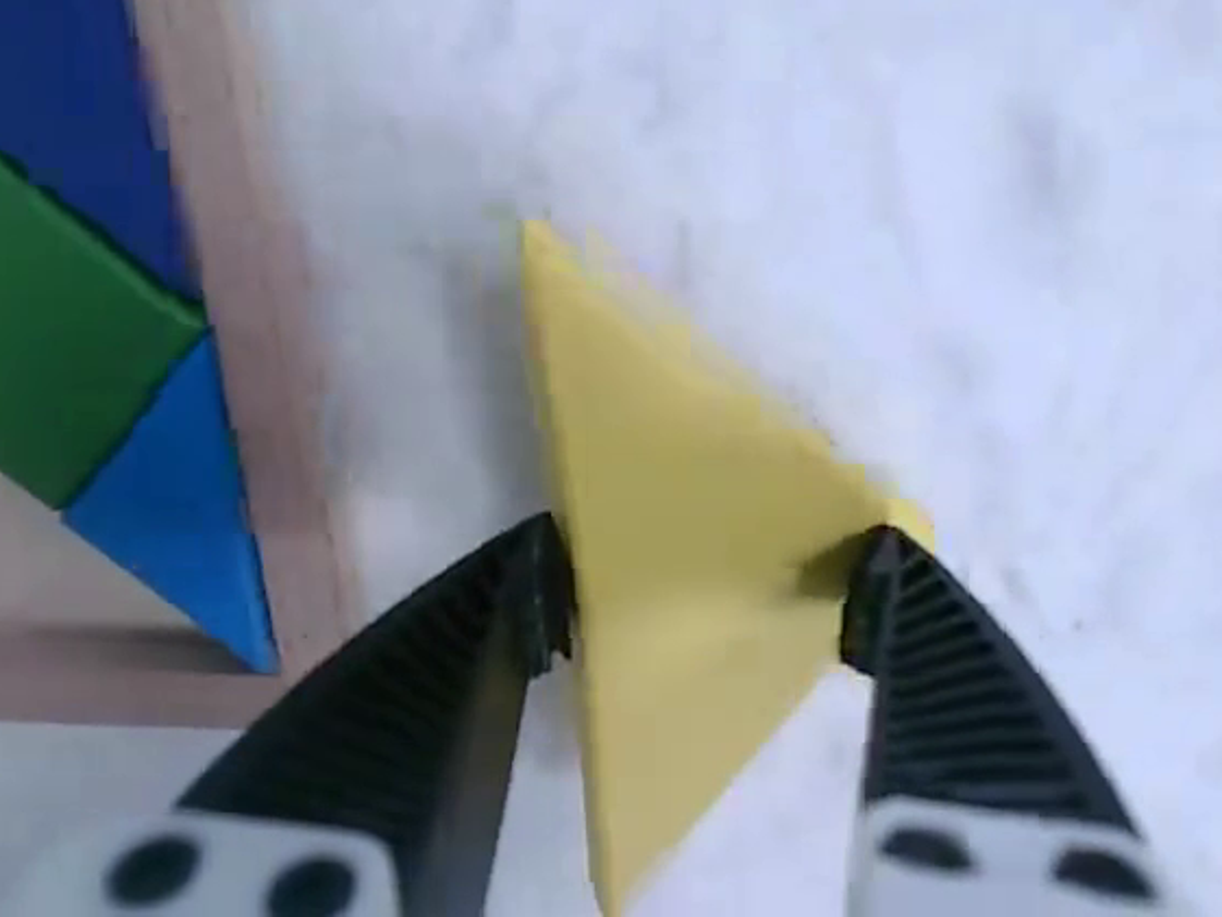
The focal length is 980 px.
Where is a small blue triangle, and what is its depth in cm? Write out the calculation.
Position in the image: (157, 508)
Edge pixels: (83, 537), (243, 503)
Span in the image = √((243 - 83)² + (537 - 503)²) = 164 px
True span ≈ 2.2 cm
Depth = focal length × true span / span in the image = 980 × 2.2 / 164 = 13.1 cm
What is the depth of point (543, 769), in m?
0.150
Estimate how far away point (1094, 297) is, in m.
0.115
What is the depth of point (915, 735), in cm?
8.9
